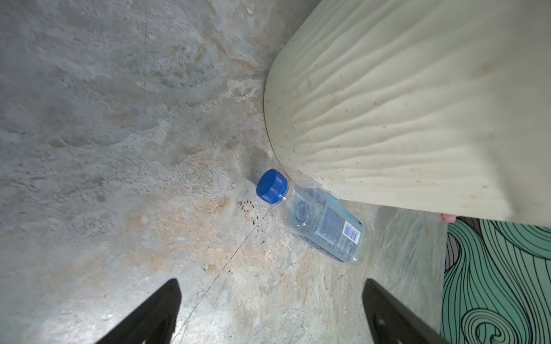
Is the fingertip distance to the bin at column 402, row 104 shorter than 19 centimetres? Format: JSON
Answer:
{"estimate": true}
